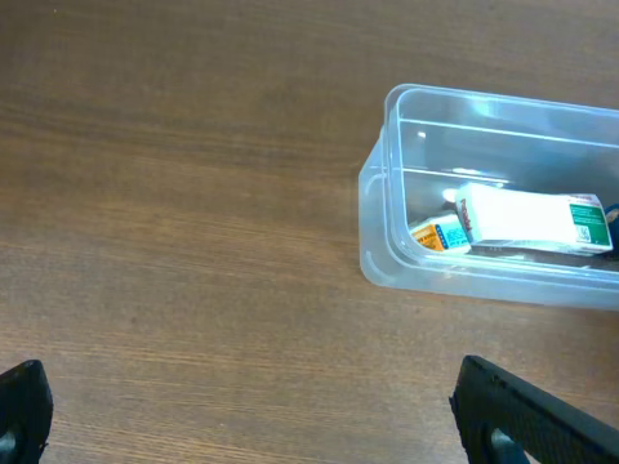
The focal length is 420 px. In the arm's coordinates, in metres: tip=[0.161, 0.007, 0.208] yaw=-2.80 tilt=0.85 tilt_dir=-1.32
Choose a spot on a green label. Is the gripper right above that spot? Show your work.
Green label: pixel (588, 217)
Spot straight below the gripper: (222, 397)
Error right in the image ≈ 0.304 m
Error up in the image ≈ 0.145 m
Image right, in the arm's axes = (cos(yaw), sin(yaw)) = (cos(-2.80), sin(-2.80)) = (-0.942, -0.335)
Image up, in the arm's axes = (-sin(yaw), cos(yaw)) = (0.335, -0.942)
Move = error right × image right + error up × image up = 0.304 × (-0.942, -0.335) + 0.145 × (0.335, -0.942) = (-0.238, -0.238) m
Goal = tip + move = (0.161, 0.007) + (-0.238, -0.238) = (-0.077, -0.231) m
Length of the move = √((-0.238)² + (-0.238)²) = 0.337 m
Lined up (within 0.02 m)? 0.337 ≥ 0.02, so no
